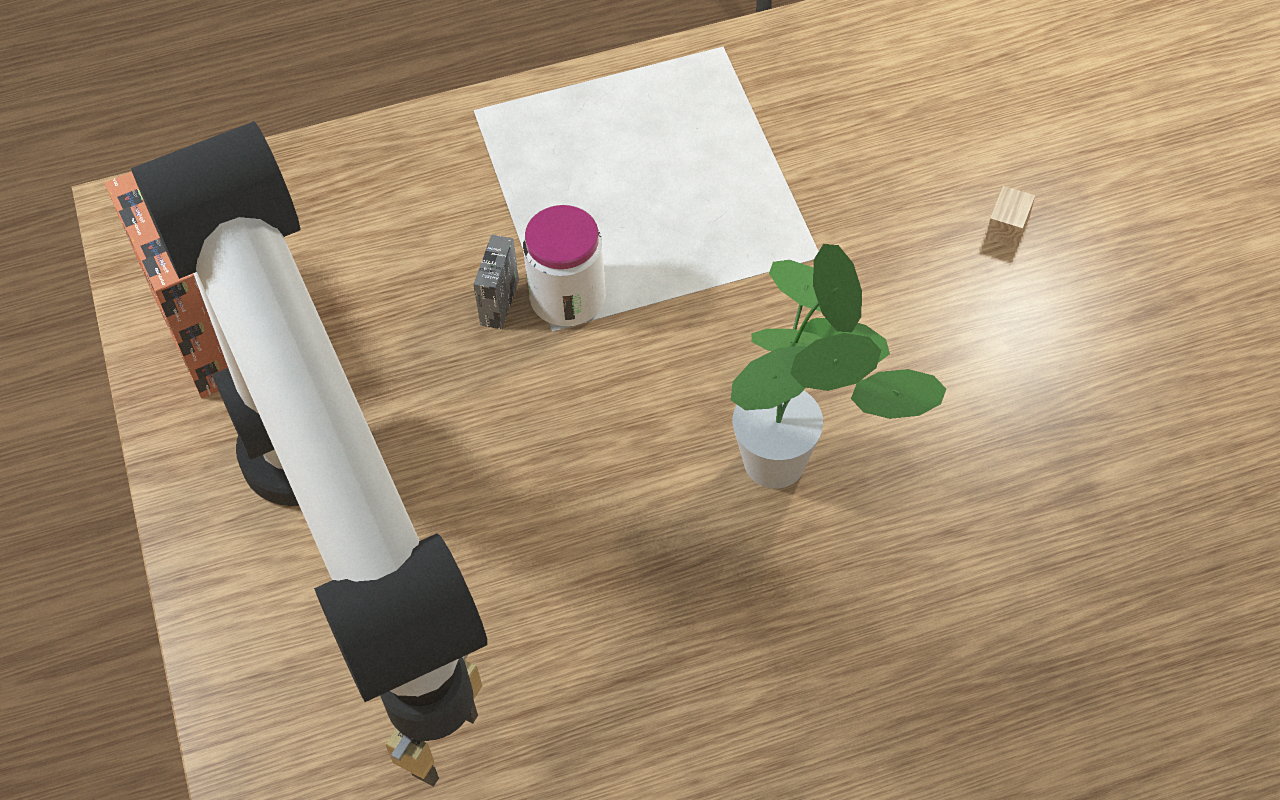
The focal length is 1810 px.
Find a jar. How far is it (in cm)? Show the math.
Position in the image: (564, 265)
Endpoints: (560, 205), (568, 325)
Apparent size = √((568 − 560)² + (325 − 205)²) = 120 px
Physical size ≈ 14.0 cm
Distance = focal length × physical size / apparent size = 1810 × 14.0 / 120 = 211.2 cm
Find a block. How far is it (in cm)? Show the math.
Position in the image: (1010, 217)
Endpoints: (1001, 243), (1018, 190)
Apparent size = √((1018 − 1001)² + (243 − 190)²) = 56 px
Physical size ≈ 6.4 cm
Distance = focal length × physical size / apparent size = 1810 × 6.4 / 56 = 206.9 cm
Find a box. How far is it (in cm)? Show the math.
Position in the image: (496, 281)
Endpoints: (481, 325), (510, 238)
Apparent size = √((510 − 481)² + (325 − 238)²) = 92 px
Physical size ≈ 10.7 cm
Distance = focal length × physical size / apparent size = 1810 × 10.7 / 92 = 210.5 cm
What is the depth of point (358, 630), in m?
1.380
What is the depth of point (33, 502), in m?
2.913
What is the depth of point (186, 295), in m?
1.886
